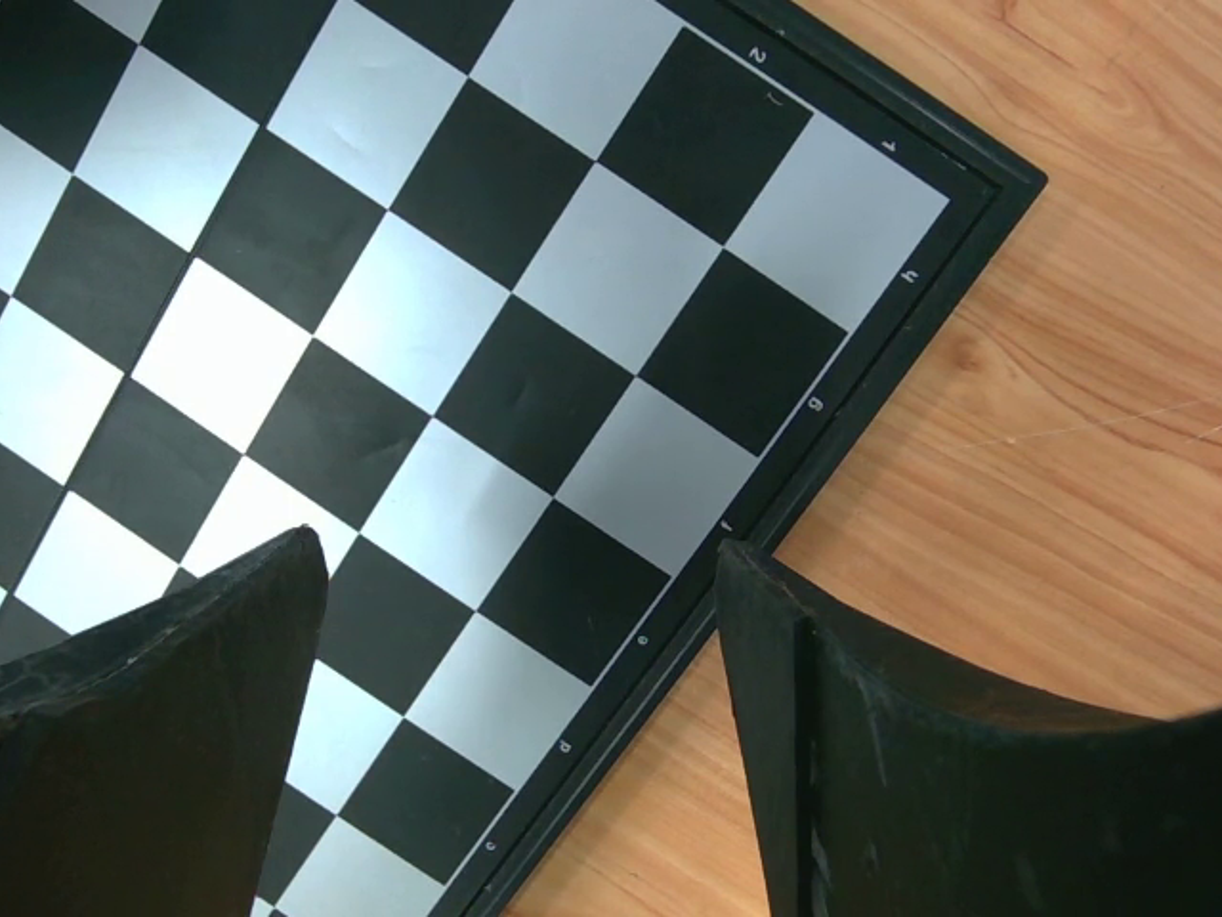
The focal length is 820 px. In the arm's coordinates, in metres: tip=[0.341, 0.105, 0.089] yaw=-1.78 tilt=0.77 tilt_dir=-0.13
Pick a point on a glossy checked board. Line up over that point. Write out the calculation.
Glossy checked board: pixel (470, 281)
Spot straight below the gripper: (544, 503)
Gap right in the image ~ -0.017 m
Gap up in the image ~ 0.054 m
Image right, in the arm's axes = (cos(yaw), sin(yaw)) = (cos(-1.78), sin(-1.78)) = (-0.208, -0.978)
Image up, in the arm's axes = (-sin(yaw), cos(yaw)) = (0.978, -0.208)
Move = gap right * image right + gap up * image up = -0.017 * (-0.208, -0.978) + 0.054 * (0.978, -0.208) = (0.056, 0.005) m
New position = tip + move = (0.341, 0.105) + (0.056, 0.005) = (0.397, 0.110) m
Length of the move = sqrt(0.056**2 + 0.005**2) = 0.056 m
Lined up to begin with (within 0.02 m)? 0.056 >= 0.02, so no
